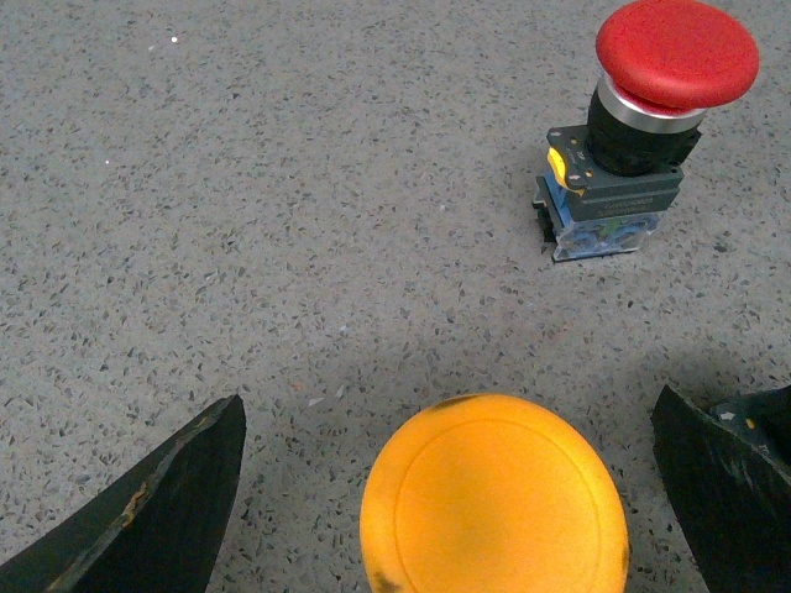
Operator: Which way should I push the yellow button located at (x=490, y=499) to get it closer to the red-capped button located at (x=680, y=54): right or left, from the camera's view? Return JSON.
Robot: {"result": "right"}
Operator: If this photo were rotated 90 degrees clockwise, would the red-capped button located at (x=680, y=54) be below or above the yellow button located at (x=490, y=499)? Return JSON.
Robot: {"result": "below"}
